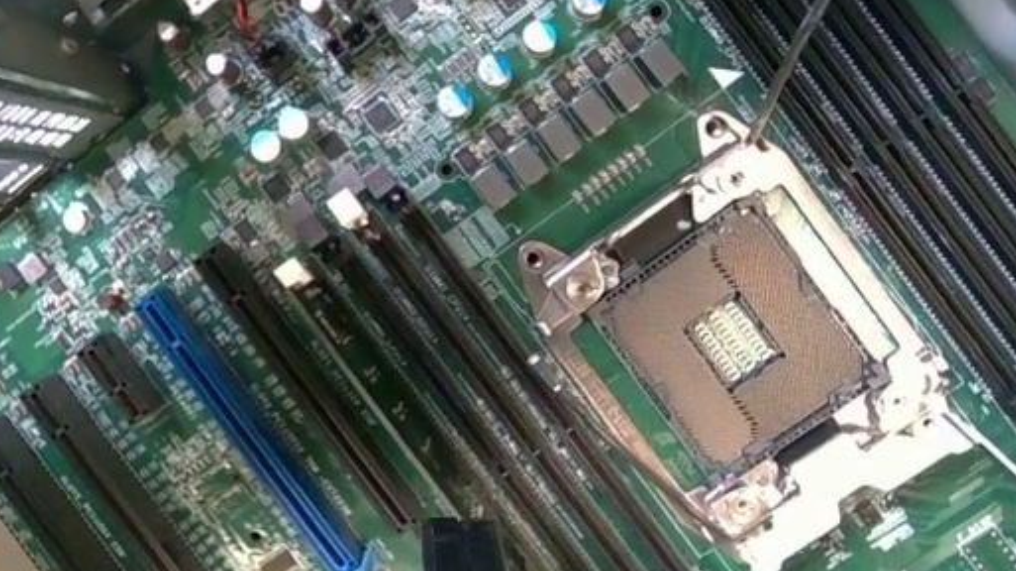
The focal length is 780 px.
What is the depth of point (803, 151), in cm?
19.7
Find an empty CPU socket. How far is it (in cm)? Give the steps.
Location: (733, 338)
Edge pixels: (670, 250), (801, 434)
Size in pixels = sqrt((801 - 670)^2 + (434 - 250)^2) = 226 px
Real size ≈ 5.8 cm
Distance = focal length * real size / size in pixels = 780 * 5.8 / 226 = 20.0 cm
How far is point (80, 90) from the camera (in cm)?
18.1
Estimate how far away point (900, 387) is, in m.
0.20
